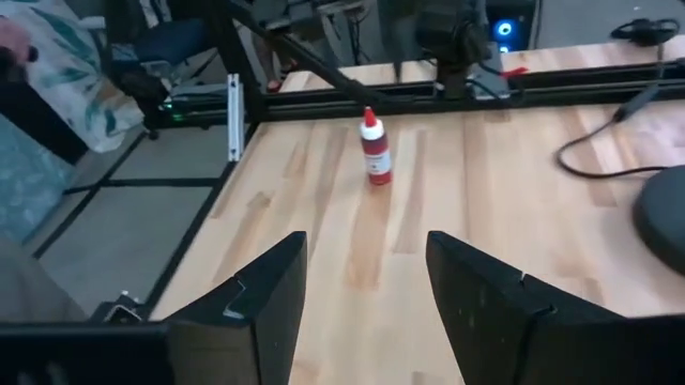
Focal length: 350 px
### Does the red-capped bottle surpass 2 centimetres in width?
Yes

### camera to the red-capped bottle distance pls
Reply in plain English.
Approximately 44.7 centimetres.

